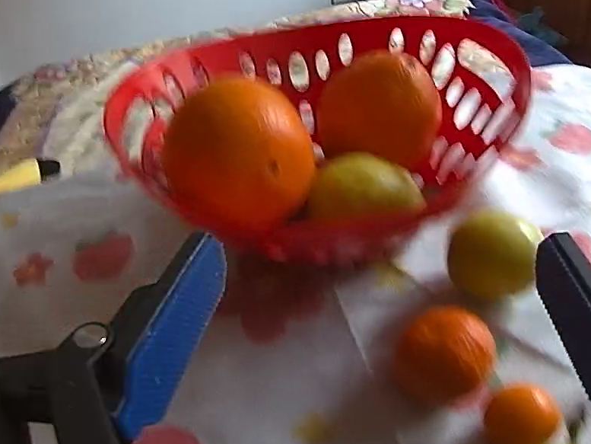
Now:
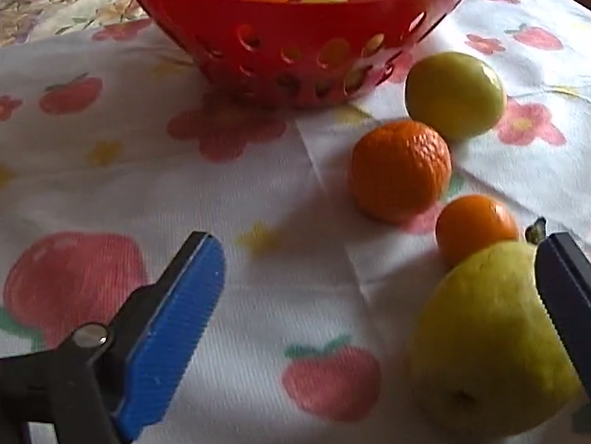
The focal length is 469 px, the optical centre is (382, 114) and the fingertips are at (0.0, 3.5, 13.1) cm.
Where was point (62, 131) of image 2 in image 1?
[100, 303]
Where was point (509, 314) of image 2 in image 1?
out of view
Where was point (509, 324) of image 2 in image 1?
out of view
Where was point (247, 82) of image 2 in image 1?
[280, 261]
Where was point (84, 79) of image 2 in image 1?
[113, 236]
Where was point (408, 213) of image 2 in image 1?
[455, 397]
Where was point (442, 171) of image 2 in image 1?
[487, 365]
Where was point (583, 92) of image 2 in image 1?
out of view
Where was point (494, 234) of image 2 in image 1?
[537, 429]
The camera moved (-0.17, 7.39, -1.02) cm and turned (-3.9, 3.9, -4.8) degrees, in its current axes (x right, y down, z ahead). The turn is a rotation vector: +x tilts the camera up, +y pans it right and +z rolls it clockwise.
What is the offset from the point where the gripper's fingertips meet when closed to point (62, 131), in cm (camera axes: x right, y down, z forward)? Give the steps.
Same point in image 1: (100, 303)
Lens distortion: too large to triangulate
Estimated depth ≈ 23.7 cm
Right of the camera ≈ -19.5 cm
Down from the camera ≈ 1.0 cm
Offset = (right, down, depth) - fingertips = (-19.5, 1.0, 23.7) - (0.0, 3.5, 13.1) = (-19.5, -2.5, 10.6) cm
Is that point where the fingertips would close? no
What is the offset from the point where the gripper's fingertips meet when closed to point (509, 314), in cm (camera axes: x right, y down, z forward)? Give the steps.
Same point in image 1: out of view, so can't triangulate
Estimated depth ≈ 11.6 cm
Right of the camera ≈ 3.5 cm
Down from the camera ≈ 5.4 cm
Offset = (right, down, depth) - fingertips = (3.5, 5.4, 11.6) - (0.0, 3.5, 13.1) = (3.5, 1.9, -1.5) cm
Is that point where the fingertips would close? maybe
